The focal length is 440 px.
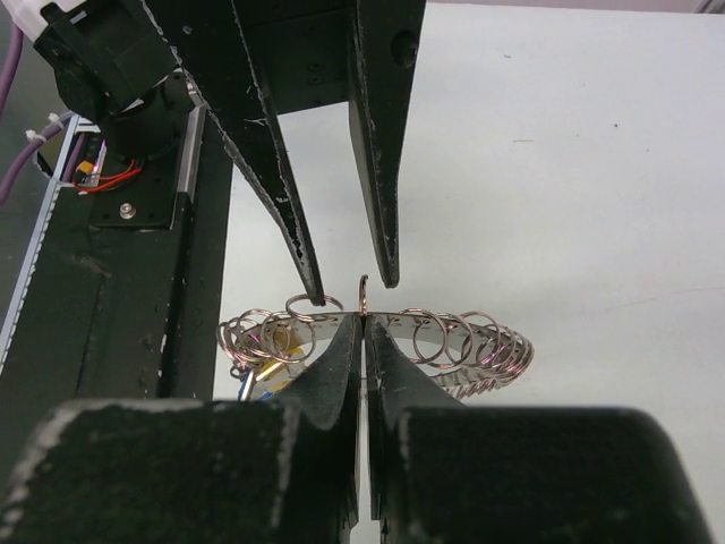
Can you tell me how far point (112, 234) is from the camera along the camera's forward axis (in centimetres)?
39.3

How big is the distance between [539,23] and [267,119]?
23.37 inches

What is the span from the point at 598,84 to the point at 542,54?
0.258ft

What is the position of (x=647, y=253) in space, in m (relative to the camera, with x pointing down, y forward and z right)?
(-0.022, 0.436, 0.278)

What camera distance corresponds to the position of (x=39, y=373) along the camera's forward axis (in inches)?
13.20

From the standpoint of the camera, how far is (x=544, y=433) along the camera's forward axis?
3.3 cm

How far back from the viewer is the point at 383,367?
3.84 inches

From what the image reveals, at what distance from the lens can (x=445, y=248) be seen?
41.9 centimetres

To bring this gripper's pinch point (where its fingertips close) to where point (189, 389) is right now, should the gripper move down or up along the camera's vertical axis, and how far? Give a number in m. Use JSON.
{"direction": "down", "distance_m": 0.073}

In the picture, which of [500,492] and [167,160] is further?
[167,160]

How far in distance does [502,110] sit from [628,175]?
0.507 feet

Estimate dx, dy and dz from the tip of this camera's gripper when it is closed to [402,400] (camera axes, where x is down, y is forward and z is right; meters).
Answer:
(0.006, -0.070, 0.007)

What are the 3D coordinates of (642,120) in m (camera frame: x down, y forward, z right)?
(-0.182, 0.517, 0.325)

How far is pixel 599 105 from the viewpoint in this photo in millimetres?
522

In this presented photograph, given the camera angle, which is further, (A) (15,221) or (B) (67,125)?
(B) (67,125)

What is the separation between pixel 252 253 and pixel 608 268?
0.34m

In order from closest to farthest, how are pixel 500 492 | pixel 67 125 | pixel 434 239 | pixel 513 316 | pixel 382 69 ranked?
pixel 500 492, pixel 382 69, pixel 513 316, pixel 434 239, pixel 67 125

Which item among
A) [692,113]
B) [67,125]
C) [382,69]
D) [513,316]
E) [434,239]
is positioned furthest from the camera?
[692,113]

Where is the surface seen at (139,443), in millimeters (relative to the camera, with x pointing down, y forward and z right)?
(13, 33, -17)

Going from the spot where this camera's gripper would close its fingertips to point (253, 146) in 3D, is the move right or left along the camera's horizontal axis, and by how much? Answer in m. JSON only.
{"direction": "left", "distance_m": 0.033}

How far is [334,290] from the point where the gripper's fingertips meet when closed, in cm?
24.2

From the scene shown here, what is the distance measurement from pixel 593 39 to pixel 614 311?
389mm

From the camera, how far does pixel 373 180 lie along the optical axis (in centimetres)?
14.5

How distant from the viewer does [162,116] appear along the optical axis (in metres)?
0.40

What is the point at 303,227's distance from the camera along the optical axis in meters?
0.15

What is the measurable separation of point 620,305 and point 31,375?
49.9 centimetres

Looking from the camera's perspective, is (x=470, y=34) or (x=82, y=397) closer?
(x=82, y=397)
